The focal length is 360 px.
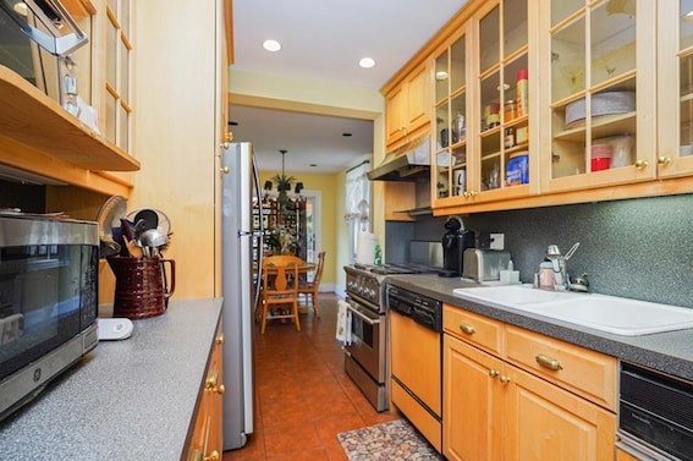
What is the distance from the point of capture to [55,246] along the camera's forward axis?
79 cm

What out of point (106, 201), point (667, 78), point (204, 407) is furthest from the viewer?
point (106, 201)

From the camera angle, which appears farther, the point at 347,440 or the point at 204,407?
the point at 347,440

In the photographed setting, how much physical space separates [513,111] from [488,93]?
272 millimetres

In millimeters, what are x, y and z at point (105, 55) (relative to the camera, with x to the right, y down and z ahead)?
(-833, -606, 1287)

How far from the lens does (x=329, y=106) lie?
3.31 m

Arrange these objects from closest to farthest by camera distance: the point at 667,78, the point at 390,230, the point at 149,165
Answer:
the point at 667,78 < the point at 149,165 < the point at 390,230

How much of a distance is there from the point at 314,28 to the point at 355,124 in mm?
1918

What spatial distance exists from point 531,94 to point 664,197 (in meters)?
0.72

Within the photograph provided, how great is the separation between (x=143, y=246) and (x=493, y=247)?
1.99m

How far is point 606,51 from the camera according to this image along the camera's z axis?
1.40 meters

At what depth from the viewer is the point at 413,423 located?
2133 millimetres

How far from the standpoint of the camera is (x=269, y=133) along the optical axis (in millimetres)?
4825

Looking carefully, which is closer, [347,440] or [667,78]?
[667,78]

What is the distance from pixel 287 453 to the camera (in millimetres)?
1986

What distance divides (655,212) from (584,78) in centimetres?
63

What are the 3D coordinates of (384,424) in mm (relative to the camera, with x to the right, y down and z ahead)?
(242, 1228, 2261)

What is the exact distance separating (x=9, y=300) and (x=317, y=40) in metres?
2.46

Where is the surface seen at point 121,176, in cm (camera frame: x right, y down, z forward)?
(-94, -23, 156)

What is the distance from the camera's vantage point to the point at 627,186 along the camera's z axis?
129 centimetres

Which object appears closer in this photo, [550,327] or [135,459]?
[135,459]

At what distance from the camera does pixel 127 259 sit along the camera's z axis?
1.33 metres

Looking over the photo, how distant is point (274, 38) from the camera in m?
2.55
